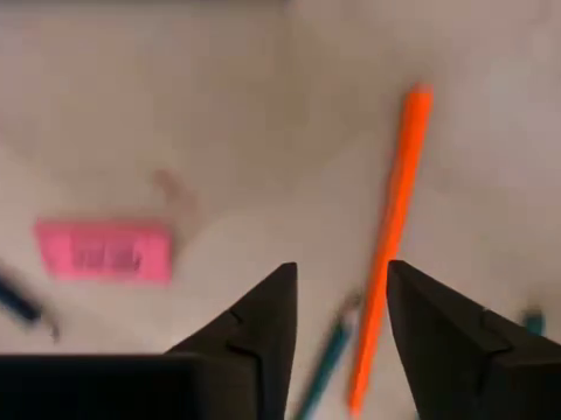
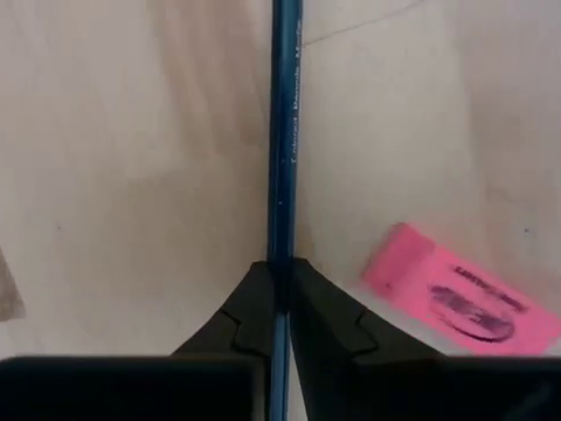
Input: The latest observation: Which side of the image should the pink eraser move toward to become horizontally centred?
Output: Left
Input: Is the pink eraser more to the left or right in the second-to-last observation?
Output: Left
